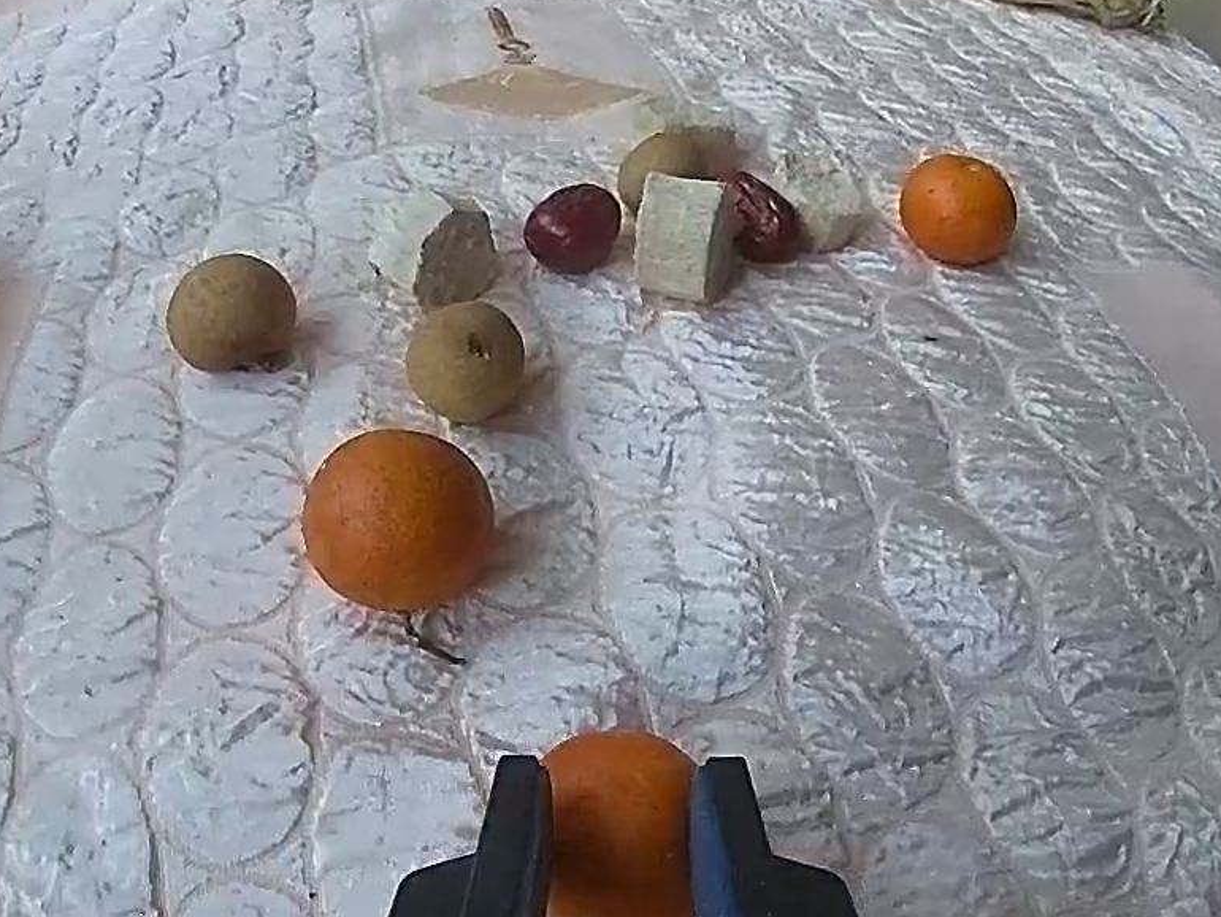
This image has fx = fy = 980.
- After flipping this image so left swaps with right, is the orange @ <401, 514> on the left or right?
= right
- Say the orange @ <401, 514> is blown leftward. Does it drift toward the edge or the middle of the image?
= the edge
